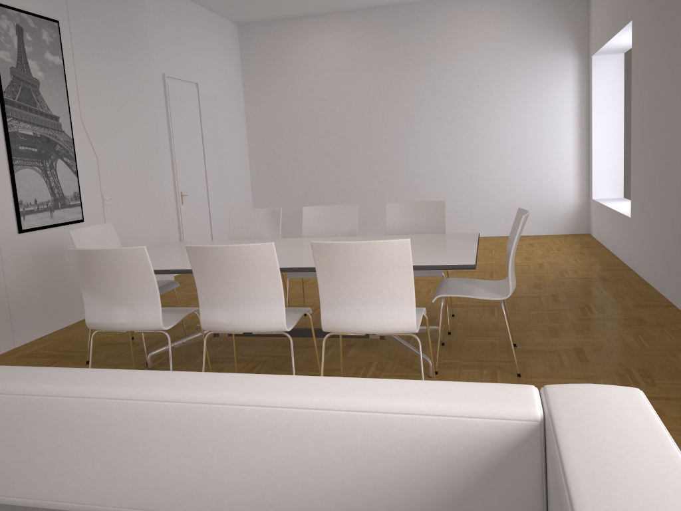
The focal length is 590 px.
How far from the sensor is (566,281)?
568cm

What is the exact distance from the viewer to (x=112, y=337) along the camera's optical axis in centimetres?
476

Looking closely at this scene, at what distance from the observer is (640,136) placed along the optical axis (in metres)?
5.56

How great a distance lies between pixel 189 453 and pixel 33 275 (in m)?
4.27

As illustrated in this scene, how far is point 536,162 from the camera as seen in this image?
28.1 feet

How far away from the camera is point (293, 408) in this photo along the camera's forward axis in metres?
1.13

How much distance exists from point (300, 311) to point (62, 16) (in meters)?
3.81

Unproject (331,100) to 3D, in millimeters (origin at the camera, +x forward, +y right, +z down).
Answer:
(9150, -139, -2208)

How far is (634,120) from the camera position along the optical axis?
5.74 metres

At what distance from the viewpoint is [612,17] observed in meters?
6.64

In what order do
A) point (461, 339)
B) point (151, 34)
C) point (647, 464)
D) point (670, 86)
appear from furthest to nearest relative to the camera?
point (151, 34)
point (670, 86)
point (461, 339)
point (647, 464)

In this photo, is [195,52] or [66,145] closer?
[66,145]

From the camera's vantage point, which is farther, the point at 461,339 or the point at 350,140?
the point at 350,140

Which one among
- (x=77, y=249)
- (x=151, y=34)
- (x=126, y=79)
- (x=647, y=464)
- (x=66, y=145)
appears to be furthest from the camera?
(x=151, y=34)

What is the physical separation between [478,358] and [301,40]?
6.80m

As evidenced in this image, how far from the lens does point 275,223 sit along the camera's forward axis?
4.97 metres

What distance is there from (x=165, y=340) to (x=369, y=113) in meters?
5.56

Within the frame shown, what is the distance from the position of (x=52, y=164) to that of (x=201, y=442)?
4.58 m

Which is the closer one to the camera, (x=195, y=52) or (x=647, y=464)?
(x=647, y=464)

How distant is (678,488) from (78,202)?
5.41 m

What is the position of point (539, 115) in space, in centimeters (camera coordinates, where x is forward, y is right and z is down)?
(845, 286, -183)

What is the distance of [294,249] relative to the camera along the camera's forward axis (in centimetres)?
394

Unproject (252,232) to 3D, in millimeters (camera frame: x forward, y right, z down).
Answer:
(5025, -751, -90)
